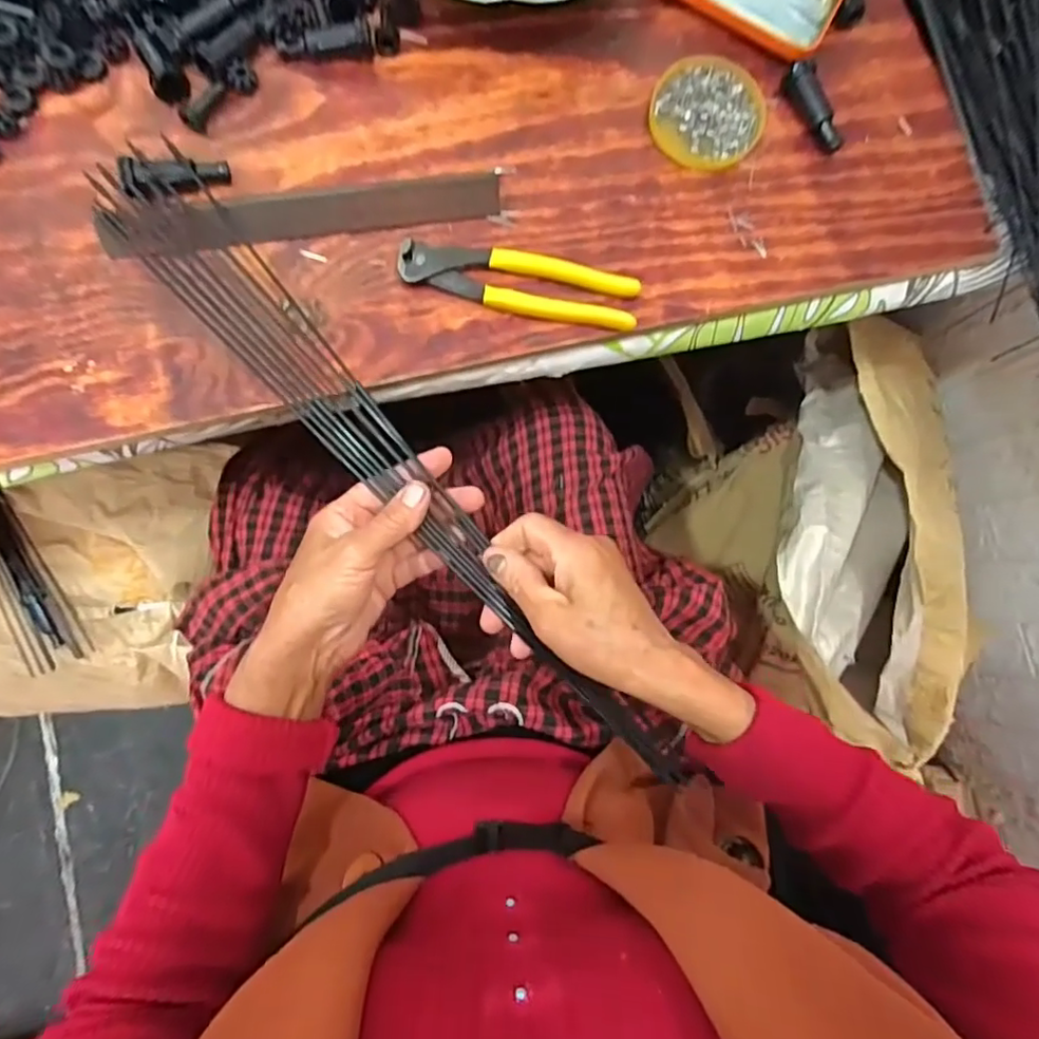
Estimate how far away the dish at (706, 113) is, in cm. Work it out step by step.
Opposite edges: (647, 115), (766, 114)
True span parallel to the image plane ≈ 8.8 cm
Apparent span = √((766 - 647)² + (115 - 114)²) = 119 px
Focal length ≈ 620 px
Distance from the camera = focal length × true span / apparent span = 620 × 8.8 / 119 = 45.8 cm
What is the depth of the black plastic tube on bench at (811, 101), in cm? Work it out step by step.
Opposite edges: (793, 62), (830, 154)
True span parallel to the image plane ≈ 7.4 cm
Apparent span = √((830 - 793)² + (154 - 62)²) = 99 px
Distance from the camera = focal length × true span / apparent span = 620 × 7.4 / 99 = 46.3 cm
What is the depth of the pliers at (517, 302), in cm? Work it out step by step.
Opposite edges: (396, 269), (635, 318)
True span parallel to the image plane ≈ 17.0 cm
Apparent span = √((635 - 396)² + (318 - 269)²) = 244 px
Distance from the camera = focal length × true span / apparent span = 620 × 17.0 / 244 = 43.2 cm
